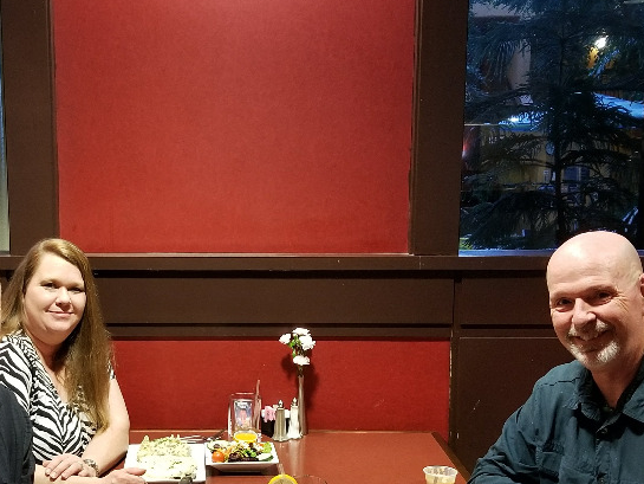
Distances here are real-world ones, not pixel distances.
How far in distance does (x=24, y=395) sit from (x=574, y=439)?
145cm

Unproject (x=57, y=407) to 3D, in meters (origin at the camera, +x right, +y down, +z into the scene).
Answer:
(-0.77, 0.48, 2.16)

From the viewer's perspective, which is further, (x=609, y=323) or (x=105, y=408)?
(x=105, y=408)

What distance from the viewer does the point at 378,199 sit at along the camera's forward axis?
2907mm

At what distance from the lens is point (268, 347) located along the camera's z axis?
2842mm

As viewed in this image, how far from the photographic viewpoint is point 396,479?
211cm

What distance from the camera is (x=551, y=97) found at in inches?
210

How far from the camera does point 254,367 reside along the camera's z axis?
2838mm

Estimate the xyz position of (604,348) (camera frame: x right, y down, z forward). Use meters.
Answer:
(0.62, 0.24, 1.77)

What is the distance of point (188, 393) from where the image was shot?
9.24 ft

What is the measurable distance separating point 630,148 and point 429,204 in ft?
9.60

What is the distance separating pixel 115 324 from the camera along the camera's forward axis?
2774 mm

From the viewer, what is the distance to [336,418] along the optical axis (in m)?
2.87

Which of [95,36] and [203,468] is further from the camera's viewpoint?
[95,36]

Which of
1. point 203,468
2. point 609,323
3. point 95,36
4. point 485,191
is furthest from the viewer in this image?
point 485,191

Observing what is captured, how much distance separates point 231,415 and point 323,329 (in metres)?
0.51

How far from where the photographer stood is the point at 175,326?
2.81 m

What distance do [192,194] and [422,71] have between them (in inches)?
36.6

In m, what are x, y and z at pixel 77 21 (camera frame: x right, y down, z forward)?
(-0.88, -0.78, 2.79)

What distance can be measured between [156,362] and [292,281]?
59cm

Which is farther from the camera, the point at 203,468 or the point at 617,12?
the point at 617,12

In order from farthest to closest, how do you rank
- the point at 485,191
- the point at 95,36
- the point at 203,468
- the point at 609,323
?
1. the point at 485,191
2. the point at 95,36
3. the point at 203,468
4. the point at 609,323

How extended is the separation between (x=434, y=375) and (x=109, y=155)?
1.44m
